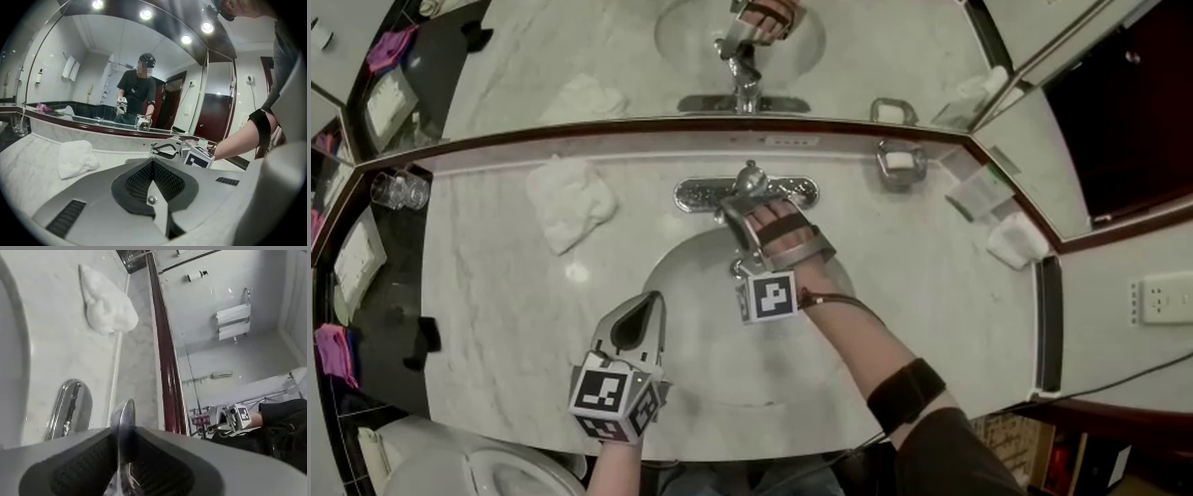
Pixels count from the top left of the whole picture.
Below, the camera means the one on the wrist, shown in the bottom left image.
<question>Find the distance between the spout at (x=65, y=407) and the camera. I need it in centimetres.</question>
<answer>18.1</answer>
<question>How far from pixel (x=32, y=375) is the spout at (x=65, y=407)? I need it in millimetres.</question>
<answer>59</answer>
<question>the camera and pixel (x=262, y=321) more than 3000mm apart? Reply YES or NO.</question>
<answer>NO</answer>
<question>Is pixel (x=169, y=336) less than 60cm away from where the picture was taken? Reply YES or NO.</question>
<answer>YES</answer>
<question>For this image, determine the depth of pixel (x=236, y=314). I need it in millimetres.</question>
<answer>1404</answer>
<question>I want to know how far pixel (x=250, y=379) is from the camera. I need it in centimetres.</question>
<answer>159.0</answer>
